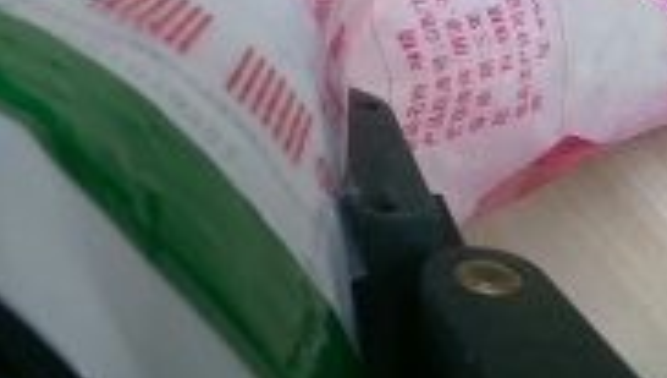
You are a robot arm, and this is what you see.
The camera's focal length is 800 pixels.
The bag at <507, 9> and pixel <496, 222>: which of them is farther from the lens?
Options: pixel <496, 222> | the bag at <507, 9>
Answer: pixel <496, 222>
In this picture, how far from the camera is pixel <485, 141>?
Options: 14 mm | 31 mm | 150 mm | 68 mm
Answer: 150 mm
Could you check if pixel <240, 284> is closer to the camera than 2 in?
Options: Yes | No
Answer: No
